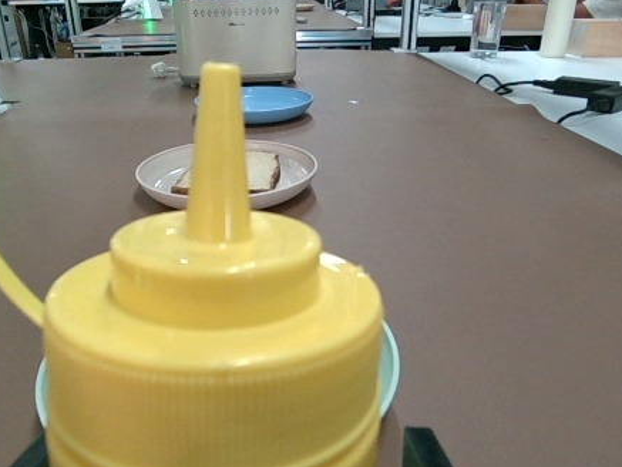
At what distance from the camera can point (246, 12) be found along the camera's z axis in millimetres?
1072

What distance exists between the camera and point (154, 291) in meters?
0.10

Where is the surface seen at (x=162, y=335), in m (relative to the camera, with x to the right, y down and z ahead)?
(-0.026, 0.018, 0.096)

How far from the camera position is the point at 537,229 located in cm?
52.1

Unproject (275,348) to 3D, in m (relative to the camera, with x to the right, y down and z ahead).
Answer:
(-0.006, 0.020, 0.096)

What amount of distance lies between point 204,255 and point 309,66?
4.362 feet

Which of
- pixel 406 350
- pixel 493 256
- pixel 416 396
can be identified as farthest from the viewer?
pixel 493 256

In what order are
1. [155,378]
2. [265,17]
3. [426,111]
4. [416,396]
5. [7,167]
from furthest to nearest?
[265,17], [426,111], [7,167], [416,396], [155,378]

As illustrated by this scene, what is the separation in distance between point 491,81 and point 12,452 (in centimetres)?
114.0

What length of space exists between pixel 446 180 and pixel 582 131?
33.2 cm

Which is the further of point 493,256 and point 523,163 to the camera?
point 523,163

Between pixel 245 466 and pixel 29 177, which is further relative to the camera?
pixel 29 177

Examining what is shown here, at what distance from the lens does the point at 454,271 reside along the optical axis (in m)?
0.45

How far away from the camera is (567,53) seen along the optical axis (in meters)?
1.55

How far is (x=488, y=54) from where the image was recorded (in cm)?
151.0

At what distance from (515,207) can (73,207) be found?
0.46 meters

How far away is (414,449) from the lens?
134 mm

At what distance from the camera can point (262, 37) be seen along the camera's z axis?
3.607ft

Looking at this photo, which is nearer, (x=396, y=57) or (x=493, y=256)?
(x=493, y=256)

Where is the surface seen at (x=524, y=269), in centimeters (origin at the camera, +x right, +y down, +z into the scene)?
(17.2, 2.9, 45.3)

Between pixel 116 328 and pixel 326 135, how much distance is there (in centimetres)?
72.8

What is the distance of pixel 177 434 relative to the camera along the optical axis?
9.2 centimetres

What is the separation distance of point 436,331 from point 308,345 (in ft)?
0.97
